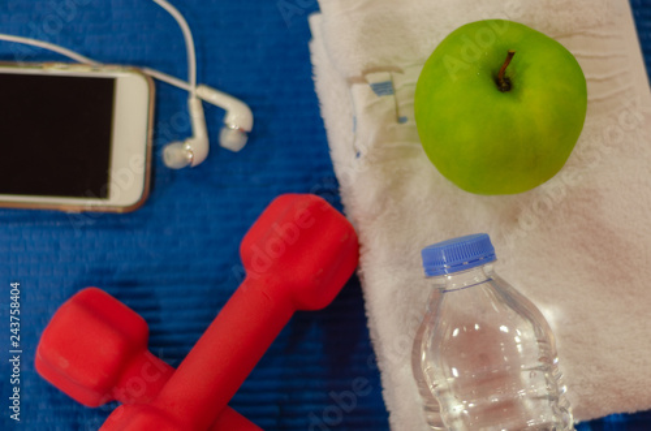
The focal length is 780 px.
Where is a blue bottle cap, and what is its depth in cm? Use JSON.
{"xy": [457, 254], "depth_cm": 33.7}
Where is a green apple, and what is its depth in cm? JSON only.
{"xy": [500, 107], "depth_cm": 33.3}
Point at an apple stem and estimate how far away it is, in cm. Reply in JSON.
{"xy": [500, 74], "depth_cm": 34.1}
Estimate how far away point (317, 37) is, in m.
0.409
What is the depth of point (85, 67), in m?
0.406
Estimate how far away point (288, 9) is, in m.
0.415
